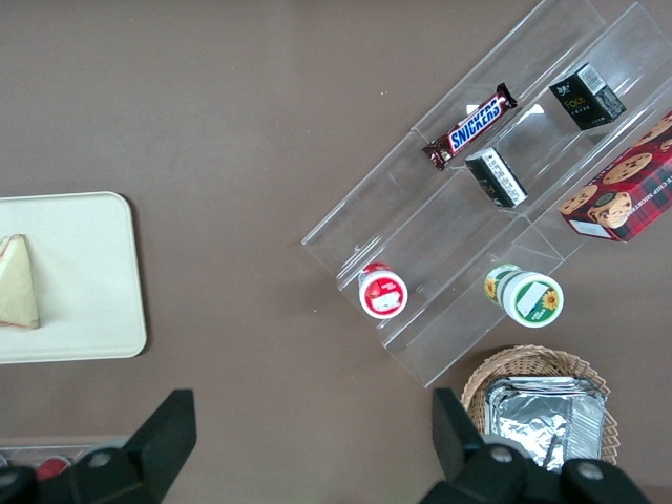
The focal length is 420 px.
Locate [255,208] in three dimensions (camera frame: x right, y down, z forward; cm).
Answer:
(-12.8, -6.0, 61.7)

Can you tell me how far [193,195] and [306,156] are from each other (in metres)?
0.18

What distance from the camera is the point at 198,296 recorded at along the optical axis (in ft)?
2.09

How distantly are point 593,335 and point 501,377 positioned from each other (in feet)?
0.53

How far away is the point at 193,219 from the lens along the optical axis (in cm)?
62.0

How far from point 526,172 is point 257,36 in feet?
1.40

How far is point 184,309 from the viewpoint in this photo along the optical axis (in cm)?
64.0

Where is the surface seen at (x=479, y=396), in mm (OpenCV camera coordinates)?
(208, 224, 636)

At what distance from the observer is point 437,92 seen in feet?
1.93

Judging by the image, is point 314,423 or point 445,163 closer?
point 445,163

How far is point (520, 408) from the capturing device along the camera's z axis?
23.93 inches

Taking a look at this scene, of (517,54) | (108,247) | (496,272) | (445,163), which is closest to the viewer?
(496,272)

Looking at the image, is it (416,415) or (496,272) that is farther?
(416,415)

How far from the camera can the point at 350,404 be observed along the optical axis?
0.66 metres

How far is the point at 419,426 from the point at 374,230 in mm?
322

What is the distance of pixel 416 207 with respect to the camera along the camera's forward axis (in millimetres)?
612

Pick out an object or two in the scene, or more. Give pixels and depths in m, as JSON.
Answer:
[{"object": "tray", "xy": [84, 273], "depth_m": 0.634}]

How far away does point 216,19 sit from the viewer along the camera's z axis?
580 mm
